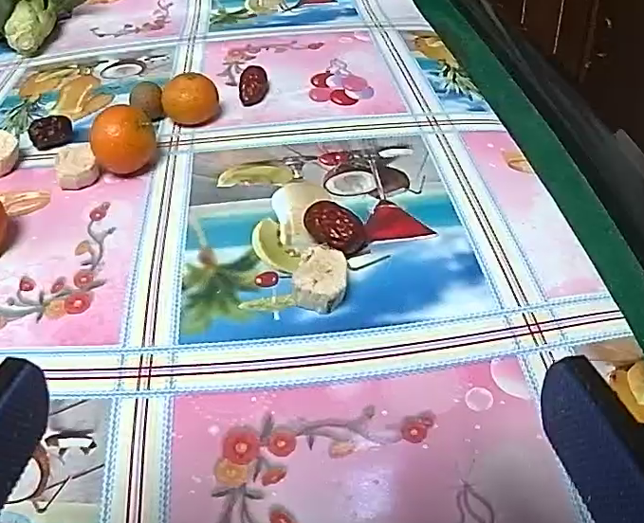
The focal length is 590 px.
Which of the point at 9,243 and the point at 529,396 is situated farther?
the point at 9,243

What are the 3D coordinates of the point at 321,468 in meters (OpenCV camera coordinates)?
(0.000, 0.064, 0.172)

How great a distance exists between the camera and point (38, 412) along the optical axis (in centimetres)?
9.7

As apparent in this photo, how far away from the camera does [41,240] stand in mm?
246

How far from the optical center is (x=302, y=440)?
0.589 feet

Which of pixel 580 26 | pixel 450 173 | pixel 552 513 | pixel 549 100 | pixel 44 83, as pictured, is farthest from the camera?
pixel 580 26

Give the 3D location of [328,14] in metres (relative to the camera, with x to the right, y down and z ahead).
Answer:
(0.007, -0.197, 0.438)

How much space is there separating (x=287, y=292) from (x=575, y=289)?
0.116 m

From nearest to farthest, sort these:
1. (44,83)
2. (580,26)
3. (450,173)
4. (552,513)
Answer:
(552,513), (450,173), (44,83), (580,26)

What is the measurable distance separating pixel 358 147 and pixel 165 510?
0.202 metres

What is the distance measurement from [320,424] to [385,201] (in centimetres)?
11.8

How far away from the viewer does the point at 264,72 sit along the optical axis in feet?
1.107

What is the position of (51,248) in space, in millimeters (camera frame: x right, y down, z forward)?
(-121, -4, 242)

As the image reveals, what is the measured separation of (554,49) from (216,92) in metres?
1.237

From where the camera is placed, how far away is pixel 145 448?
0.576 feet

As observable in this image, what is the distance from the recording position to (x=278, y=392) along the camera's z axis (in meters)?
0.192

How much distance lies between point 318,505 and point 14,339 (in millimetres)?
132

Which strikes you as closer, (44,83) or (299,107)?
(299,107)

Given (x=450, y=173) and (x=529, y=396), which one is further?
(x=450, y=173)

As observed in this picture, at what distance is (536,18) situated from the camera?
1.265 m

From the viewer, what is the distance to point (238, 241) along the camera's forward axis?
24.6cm

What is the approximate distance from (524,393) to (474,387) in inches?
0.70

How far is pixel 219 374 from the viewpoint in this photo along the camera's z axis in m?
0.198
